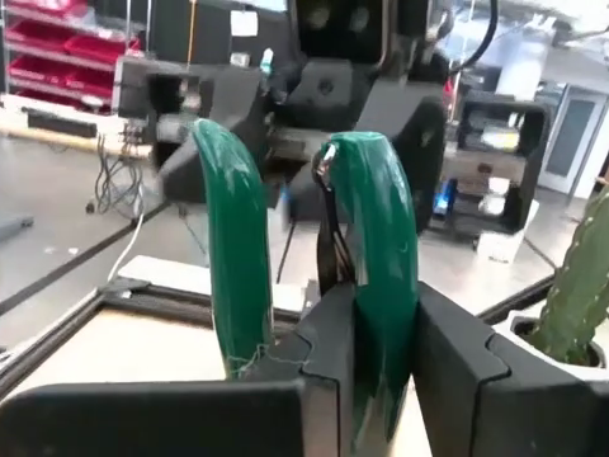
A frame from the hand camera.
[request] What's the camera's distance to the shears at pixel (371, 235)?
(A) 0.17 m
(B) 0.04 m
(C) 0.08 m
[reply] (C)
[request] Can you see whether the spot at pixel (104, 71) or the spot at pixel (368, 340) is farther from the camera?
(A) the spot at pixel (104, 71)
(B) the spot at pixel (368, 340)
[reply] (A)
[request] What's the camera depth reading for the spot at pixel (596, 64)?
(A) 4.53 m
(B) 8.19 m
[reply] (A)
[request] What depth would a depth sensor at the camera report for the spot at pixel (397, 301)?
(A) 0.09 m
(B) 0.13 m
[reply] (A)
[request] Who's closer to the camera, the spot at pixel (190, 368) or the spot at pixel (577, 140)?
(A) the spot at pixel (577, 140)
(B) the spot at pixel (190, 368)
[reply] (B)
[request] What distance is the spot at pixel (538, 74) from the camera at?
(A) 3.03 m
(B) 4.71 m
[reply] (B)
